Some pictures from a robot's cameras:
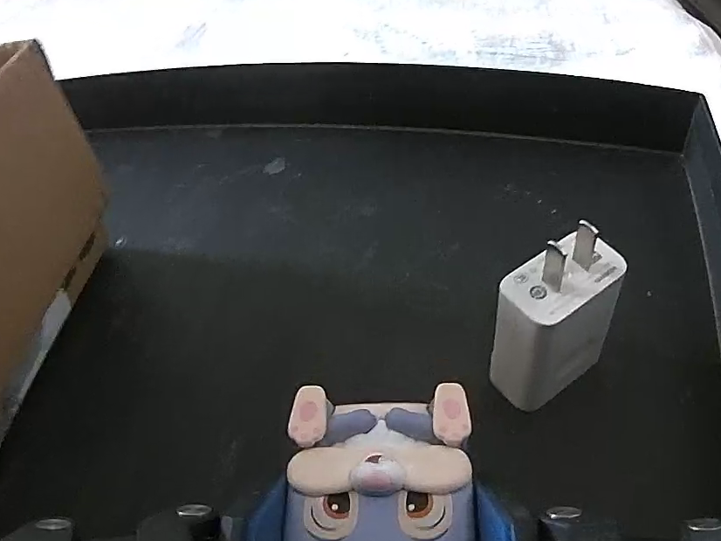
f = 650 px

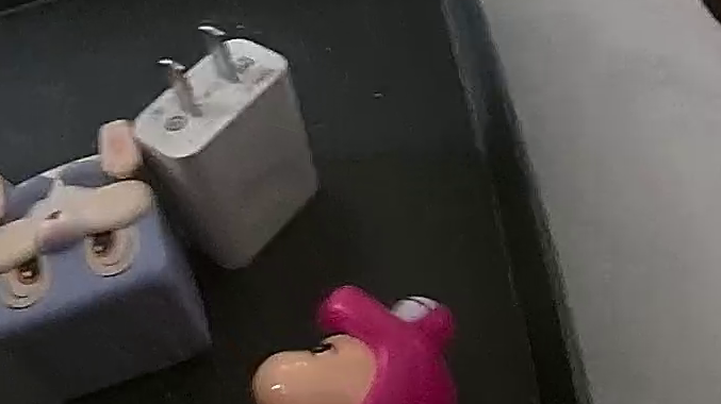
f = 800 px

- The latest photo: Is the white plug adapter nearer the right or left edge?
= left
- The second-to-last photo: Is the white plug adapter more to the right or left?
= right
